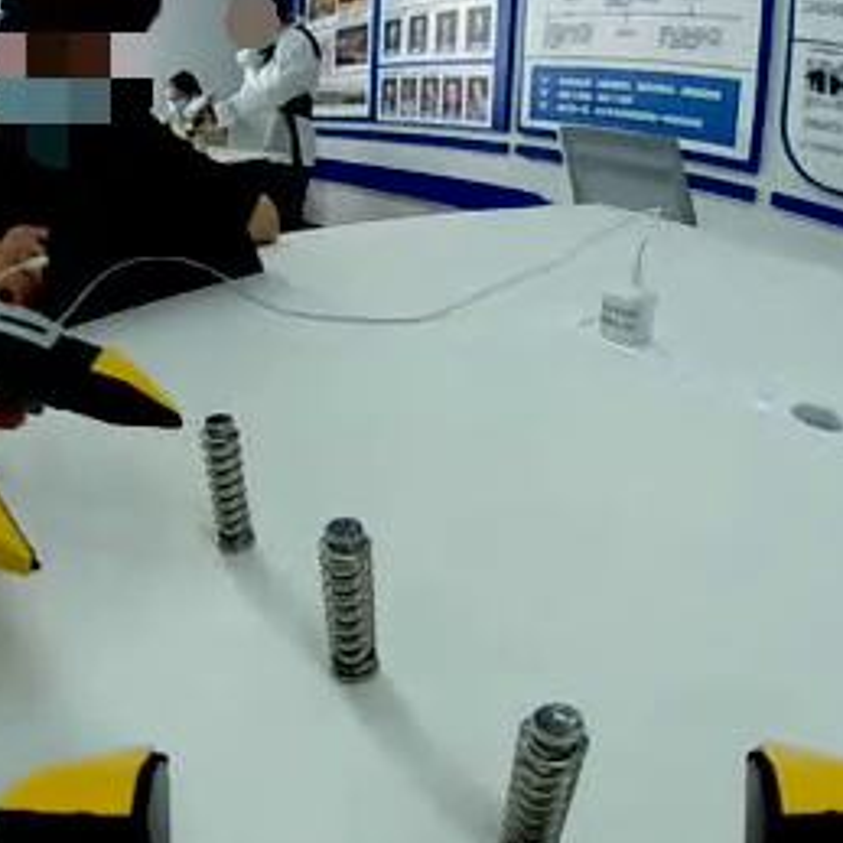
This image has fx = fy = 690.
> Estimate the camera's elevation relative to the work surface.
17.1 cm.
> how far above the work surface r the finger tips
5.9 cm.
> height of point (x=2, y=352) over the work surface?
8.0 cm.
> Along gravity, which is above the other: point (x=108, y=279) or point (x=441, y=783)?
Point (x=108, y=279).
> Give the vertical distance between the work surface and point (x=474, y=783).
0.0 cm.
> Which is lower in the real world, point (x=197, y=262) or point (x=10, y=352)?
Point (x=197, y=262).
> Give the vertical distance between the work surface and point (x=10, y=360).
7.6 cm.
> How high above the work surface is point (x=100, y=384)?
6.1 cm.
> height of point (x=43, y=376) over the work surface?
6.7 cm.
